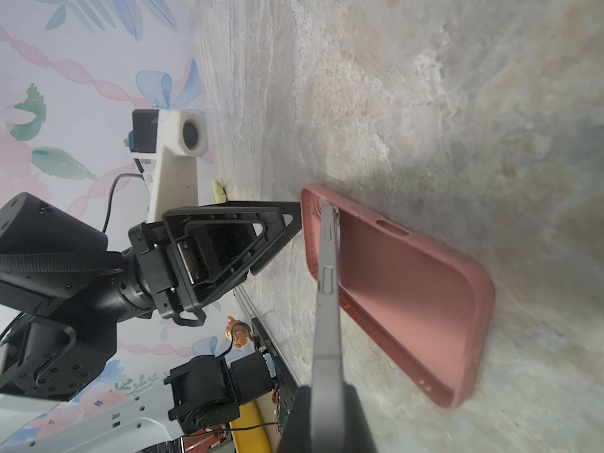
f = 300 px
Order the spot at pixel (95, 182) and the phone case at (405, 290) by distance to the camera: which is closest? phone case at (405, 290)
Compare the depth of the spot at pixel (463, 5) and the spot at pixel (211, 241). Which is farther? spot at pixel (211, 241)
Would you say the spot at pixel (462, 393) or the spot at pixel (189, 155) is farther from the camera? spot at pixel (189, 155)
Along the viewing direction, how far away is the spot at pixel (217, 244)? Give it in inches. 8.7
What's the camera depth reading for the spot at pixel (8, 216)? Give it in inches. 8.5
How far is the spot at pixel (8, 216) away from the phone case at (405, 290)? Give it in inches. 10.3
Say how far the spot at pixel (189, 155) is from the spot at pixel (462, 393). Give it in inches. 9.1
